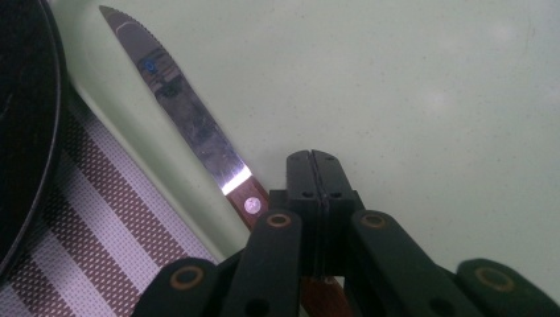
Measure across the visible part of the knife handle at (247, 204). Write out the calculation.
Physical span ≈ 1.3 cm
Opposite edges: (238, 212), (265, 191)
Span in pixels = sqrt((265 - 238)^2 + (212 - 191)^2) = 34 px
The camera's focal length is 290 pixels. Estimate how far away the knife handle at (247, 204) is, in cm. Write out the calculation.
Depth = focal length * physical span / span in pixels = 290 * 1.3 / 34 = 11.1 cm
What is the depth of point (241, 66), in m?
0.122
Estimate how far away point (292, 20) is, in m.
0.127
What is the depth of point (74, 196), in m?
0.116
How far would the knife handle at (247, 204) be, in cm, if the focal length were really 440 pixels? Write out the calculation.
Depth = focal length * physical span / span in pixels = 440 * 1.3 / 34 = 16.8 cm
